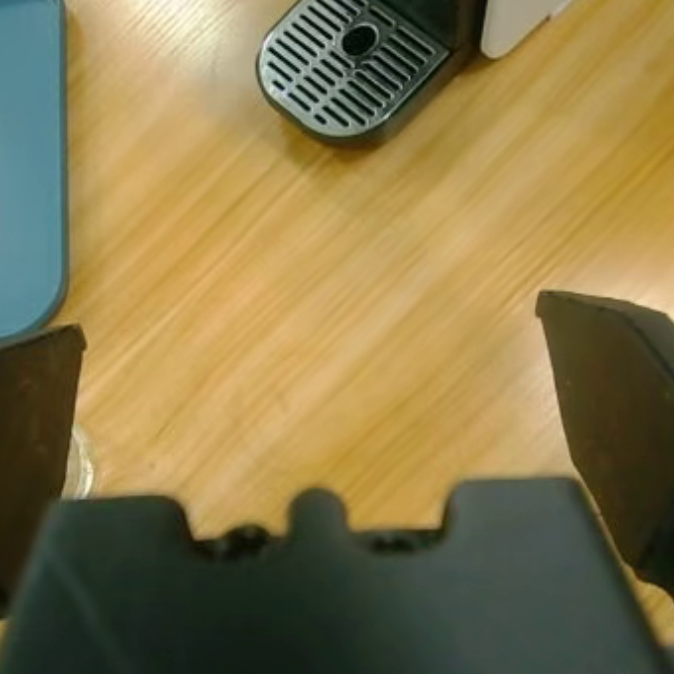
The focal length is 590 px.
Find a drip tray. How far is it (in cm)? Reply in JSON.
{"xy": [343, 62], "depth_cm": 30.0}
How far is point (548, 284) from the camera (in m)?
0.287
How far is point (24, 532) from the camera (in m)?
0.093
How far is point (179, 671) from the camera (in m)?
0.044
